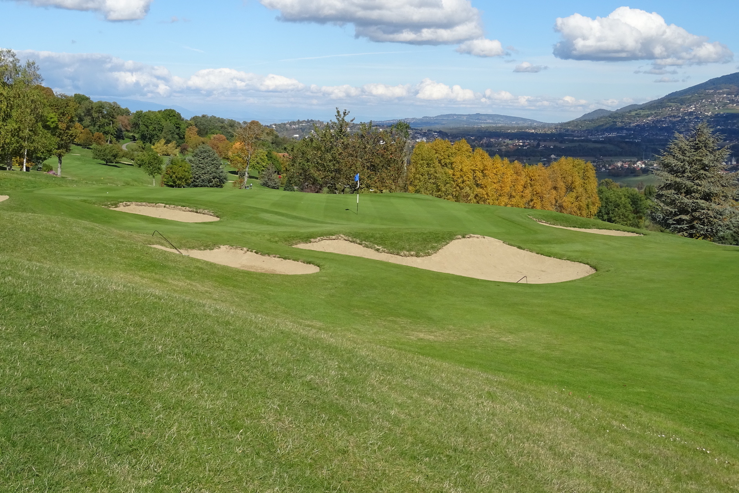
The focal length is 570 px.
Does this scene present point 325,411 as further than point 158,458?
Yes

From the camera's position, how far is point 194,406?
715 centimetres

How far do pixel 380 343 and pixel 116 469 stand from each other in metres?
9.41

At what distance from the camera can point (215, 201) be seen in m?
38.2

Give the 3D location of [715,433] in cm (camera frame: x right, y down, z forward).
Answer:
(685, 371, 1134)

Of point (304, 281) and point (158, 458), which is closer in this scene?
point (158, 458)

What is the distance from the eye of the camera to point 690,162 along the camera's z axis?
221ft

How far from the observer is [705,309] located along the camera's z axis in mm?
20953

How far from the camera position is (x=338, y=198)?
1944 inches

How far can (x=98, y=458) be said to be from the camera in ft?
19.3

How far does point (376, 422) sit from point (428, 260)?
23138 mm

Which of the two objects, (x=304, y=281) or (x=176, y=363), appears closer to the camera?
(x=176, y=363)

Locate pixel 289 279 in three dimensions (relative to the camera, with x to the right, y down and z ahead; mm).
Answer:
(-2936, 1196, 20984)

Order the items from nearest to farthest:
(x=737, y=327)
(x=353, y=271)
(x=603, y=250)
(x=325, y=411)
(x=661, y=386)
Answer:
(x=325, y=411) < (x=661, y=386) < (x=737, y=327) < (x=353, y=271) < (x=603, y=250)

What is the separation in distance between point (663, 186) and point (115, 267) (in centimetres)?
6768

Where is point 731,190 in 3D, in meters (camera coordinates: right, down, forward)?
(42.42, -6.60, 67.06)

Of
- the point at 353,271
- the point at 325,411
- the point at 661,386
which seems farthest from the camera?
the point at 353,271

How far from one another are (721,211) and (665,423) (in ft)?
210

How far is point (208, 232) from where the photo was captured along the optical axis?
88.0ft

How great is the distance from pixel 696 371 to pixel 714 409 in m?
2.42

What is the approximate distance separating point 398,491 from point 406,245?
83.1ft

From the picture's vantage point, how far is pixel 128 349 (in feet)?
26.8

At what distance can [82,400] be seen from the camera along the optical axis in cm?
668
